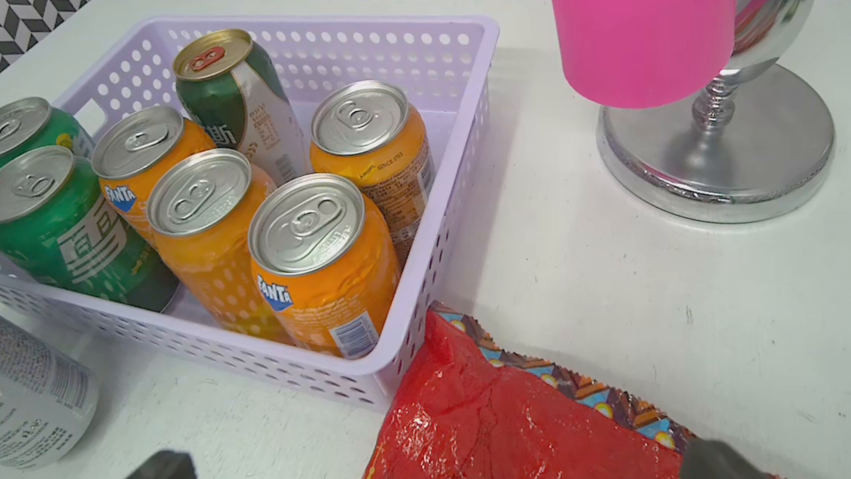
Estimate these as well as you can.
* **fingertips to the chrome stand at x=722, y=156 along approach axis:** 23 cm
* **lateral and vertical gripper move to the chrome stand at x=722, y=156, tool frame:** right 20 cm / down 5 cm
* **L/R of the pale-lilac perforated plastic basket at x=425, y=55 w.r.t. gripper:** right
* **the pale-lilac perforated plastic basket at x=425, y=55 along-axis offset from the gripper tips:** 32 cm
